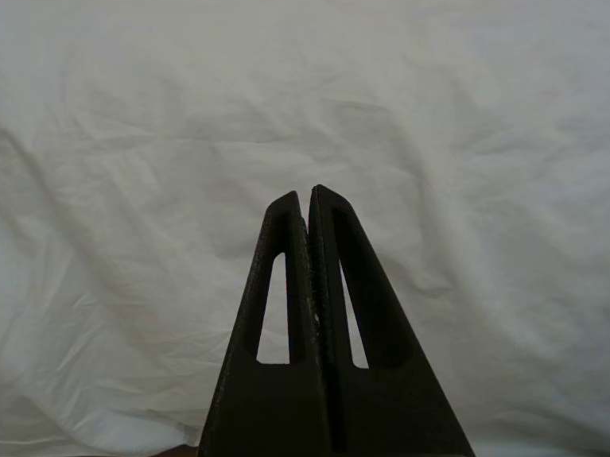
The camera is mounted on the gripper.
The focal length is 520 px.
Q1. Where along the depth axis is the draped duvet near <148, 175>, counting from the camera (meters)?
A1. The camera is 0.415 meters from the draped duvet near <148, 175>.

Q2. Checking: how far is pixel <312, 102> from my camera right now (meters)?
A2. Close to 0.416 meters.

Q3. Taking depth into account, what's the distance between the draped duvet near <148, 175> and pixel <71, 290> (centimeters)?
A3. Approximately 13.7 centimeters.

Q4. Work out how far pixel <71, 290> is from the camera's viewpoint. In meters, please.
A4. 0.457 meters.

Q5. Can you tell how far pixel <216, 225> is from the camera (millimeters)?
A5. Looks like 422 millimeters.

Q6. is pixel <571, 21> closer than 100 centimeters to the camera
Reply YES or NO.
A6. YES

